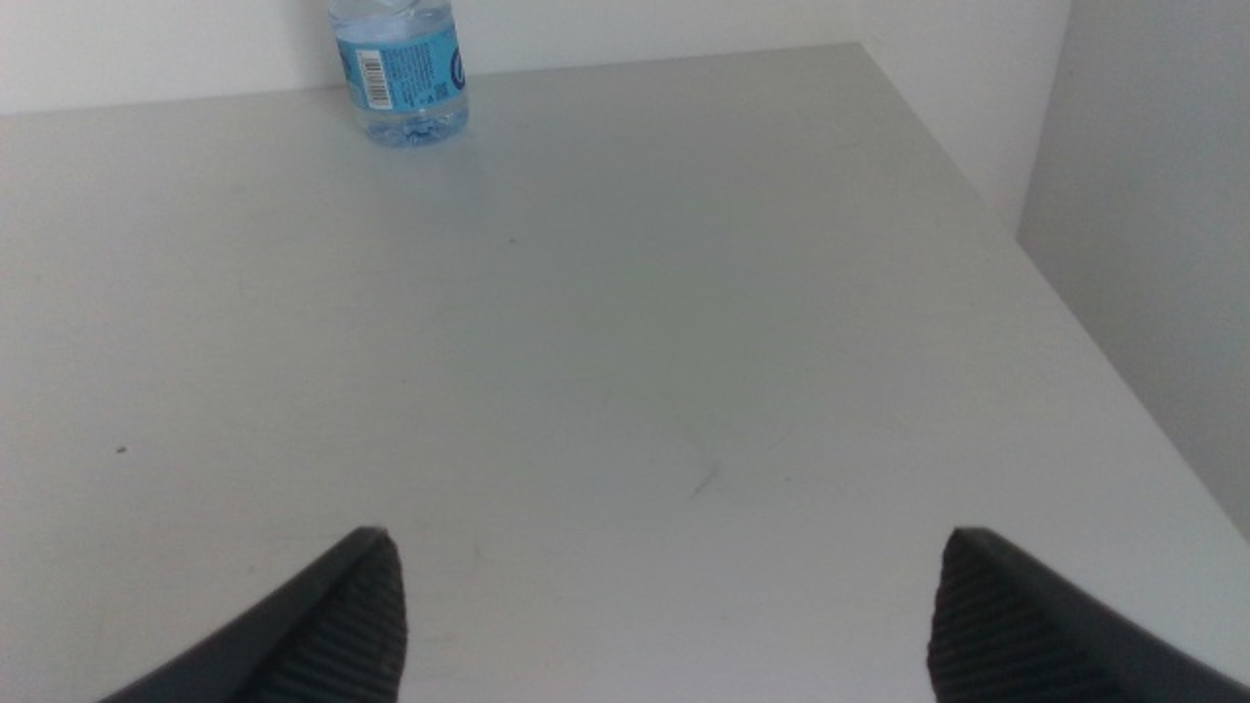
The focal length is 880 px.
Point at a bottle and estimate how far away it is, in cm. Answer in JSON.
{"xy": [393, 32], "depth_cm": 48.5}
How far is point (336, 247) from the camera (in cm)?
43.5
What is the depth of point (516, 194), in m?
0.468
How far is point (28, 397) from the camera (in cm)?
35.3
